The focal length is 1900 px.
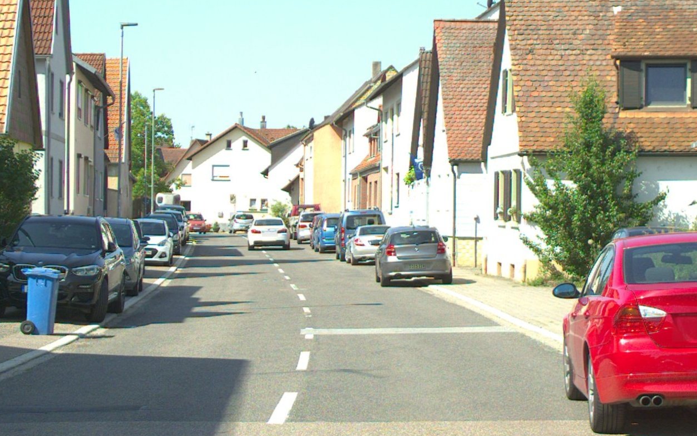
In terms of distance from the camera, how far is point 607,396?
13489 mm

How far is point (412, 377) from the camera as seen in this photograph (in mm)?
20219

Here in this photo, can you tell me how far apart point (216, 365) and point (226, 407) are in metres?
5.52

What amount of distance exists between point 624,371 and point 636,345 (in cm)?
20

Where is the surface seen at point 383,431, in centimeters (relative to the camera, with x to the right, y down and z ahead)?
(27, 162, 1455)

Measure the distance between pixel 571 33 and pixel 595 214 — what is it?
593cm

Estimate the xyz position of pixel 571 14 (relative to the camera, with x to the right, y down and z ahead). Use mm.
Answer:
(5594, -5065, 47836)

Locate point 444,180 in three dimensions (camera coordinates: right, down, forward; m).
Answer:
(3.37, -1.30, 66.76)

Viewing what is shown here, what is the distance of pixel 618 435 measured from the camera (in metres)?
13.6

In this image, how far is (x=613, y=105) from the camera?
44401 mm

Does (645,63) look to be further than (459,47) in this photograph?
No

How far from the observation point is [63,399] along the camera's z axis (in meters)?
17.3

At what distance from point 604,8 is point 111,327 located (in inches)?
869

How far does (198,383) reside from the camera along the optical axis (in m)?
19.3

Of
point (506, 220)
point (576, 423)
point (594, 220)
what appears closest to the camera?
point (576, 423)

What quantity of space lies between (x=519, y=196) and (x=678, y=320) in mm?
37299

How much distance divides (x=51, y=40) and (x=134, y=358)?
106 ft

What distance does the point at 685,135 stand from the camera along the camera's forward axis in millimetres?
45139

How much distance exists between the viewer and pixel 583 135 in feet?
147

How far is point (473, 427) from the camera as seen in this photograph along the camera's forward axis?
49.3 feet

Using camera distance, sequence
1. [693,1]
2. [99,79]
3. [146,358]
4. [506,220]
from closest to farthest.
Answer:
[146,358] → [693,1] → [506,220] → [99,79]

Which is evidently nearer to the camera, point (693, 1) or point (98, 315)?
point (98, 315)

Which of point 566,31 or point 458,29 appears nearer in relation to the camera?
point 566,31
